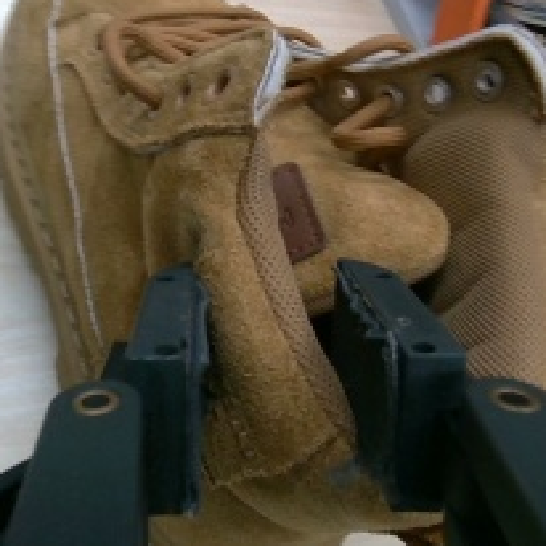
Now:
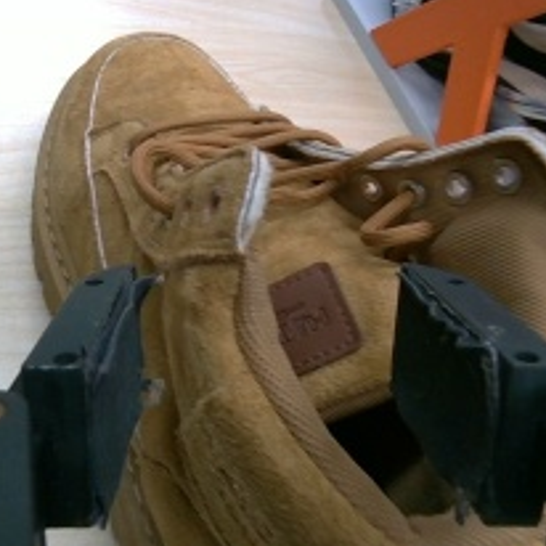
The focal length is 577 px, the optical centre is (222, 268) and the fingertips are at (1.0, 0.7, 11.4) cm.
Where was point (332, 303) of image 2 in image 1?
[298, 204]
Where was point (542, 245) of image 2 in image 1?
[518, 152]
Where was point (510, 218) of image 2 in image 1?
[488, 124]
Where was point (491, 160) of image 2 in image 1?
[474, 62]
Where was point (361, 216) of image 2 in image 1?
[335, 121]
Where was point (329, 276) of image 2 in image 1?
[298, 178]
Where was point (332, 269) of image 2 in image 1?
[301, 170]
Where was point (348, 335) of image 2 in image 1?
[312, 237]
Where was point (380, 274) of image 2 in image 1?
[349, 177]
